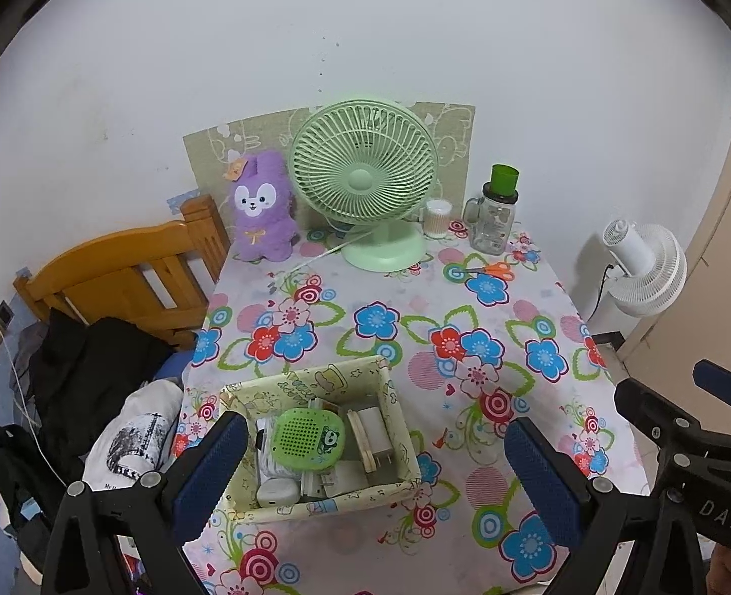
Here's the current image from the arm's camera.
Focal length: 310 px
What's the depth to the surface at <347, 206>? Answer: 0.453 m
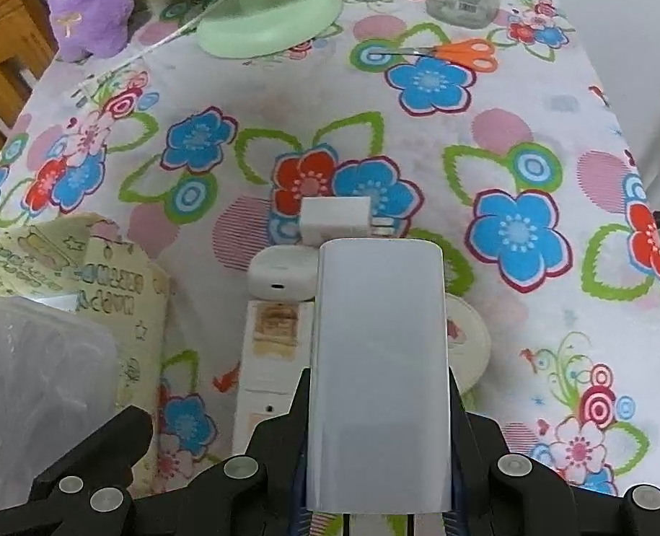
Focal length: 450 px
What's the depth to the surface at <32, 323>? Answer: 0.120 m
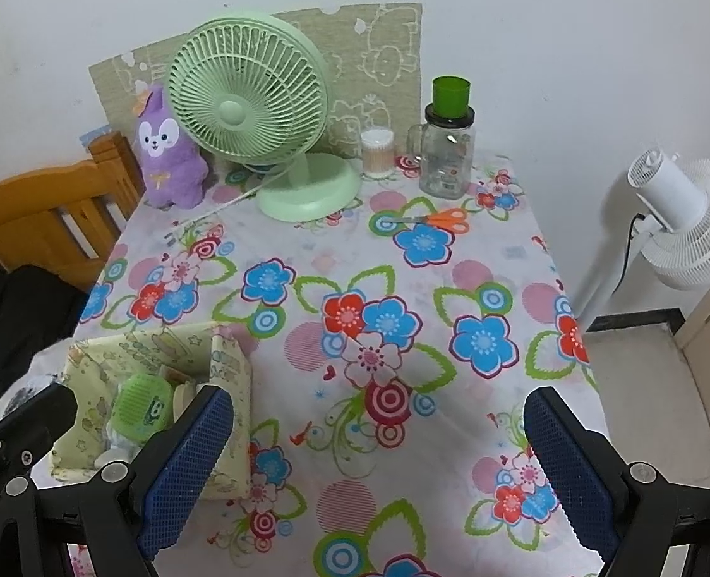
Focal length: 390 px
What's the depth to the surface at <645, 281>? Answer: 0.999 m
